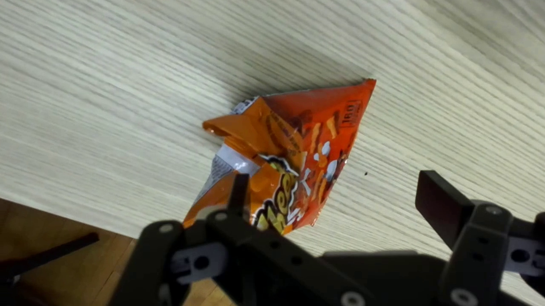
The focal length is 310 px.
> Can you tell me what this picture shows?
A crumpled orange snack packet lies on a pale, streaked tabletop, with the black fingers of a gripper reaching in from the bottom and right.
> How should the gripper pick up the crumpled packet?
Pinch it gently across its crumpled middle, so that the thin wrapper doesn't tear or slip.
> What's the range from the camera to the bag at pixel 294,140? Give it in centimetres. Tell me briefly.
Roughly 15.6 cm.
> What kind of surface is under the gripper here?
A pale, wood-grain tabletop
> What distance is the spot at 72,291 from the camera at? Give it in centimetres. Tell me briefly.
129.4 cm from the camera.
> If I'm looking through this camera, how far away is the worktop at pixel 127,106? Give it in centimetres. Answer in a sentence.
The worktop at pixel 127,106 sits about 19.5 cm away.
